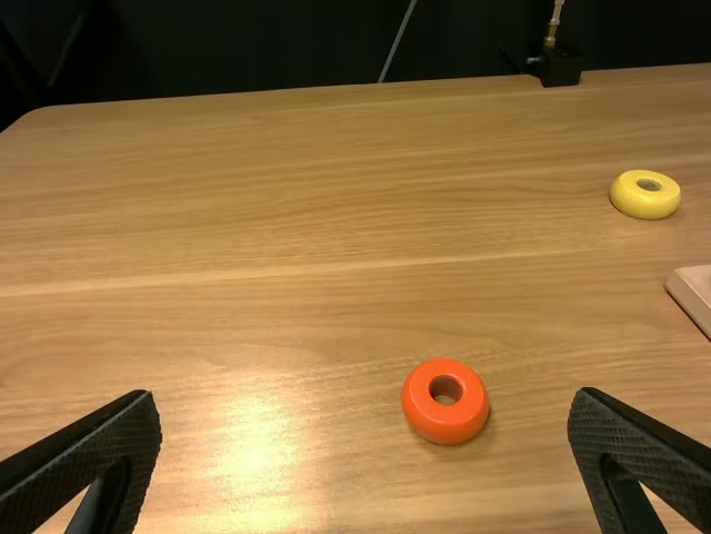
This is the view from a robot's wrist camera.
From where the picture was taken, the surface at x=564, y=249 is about 12.4 in away.
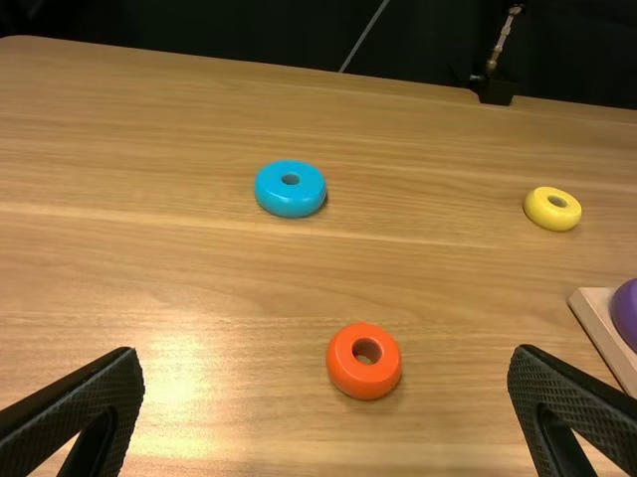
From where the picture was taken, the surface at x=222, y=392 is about 8.3 in away.
